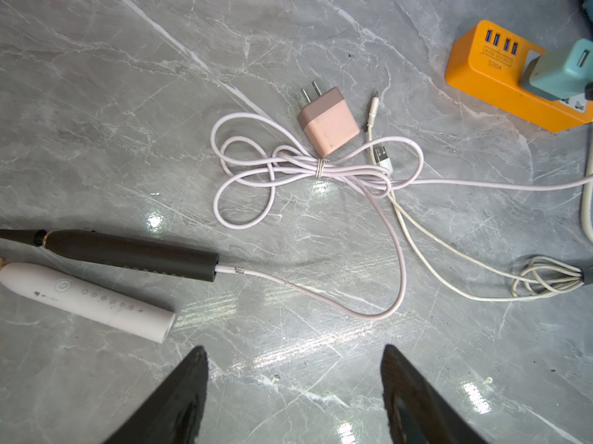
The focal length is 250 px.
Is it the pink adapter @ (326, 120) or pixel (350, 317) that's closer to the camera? The pink adapter @ (326, 120) is nearer the lens.
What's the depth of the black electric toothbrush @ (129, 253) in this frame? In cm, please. I'd estimate 20.6 centimeters.
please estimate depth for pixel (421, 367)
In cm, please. The camera is 27.8 centimeters from pixel (421, 367).
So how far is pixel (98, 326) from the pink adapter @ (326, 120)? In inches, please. Roughly 10.6 inches.
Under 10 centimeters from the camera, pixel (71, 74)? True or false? false
